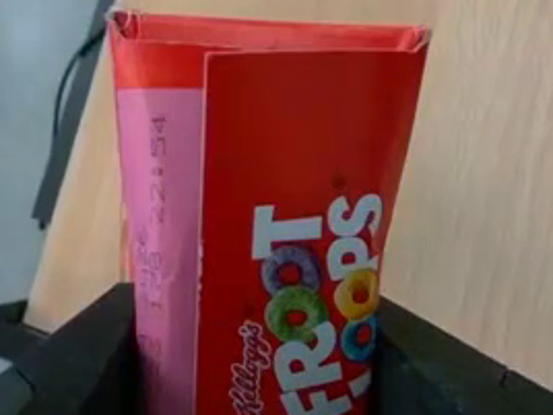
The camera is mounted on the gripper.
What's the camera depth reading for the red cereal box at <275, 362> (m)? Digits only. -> 0.080
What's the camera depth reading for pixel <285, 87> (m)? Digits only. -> 0.074
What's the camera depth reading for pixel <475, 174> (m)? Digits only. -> 0.214
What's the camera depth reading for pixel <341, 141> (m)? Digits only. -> 0.078
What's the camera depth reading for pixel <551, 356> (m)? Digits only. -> 0.210
